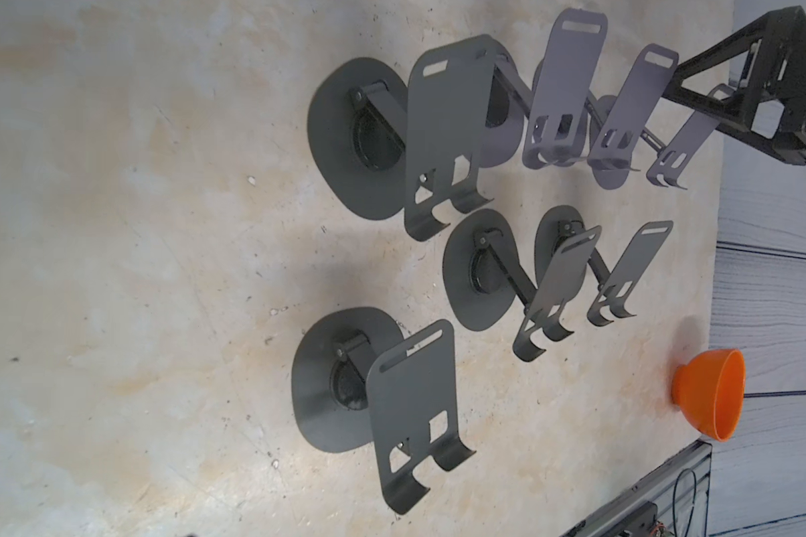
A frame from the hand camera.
Would the orange bowl near column 709, row 381 go between two walls 5.3 in apart? (yes/no)

Yes.

If I'm looking through this camera, how far away is the orange bowl near column 709, row 381? (Unit: inches)

The z-distance from the camera to the orange bowl near column 709, row 381 is 21.5 in.

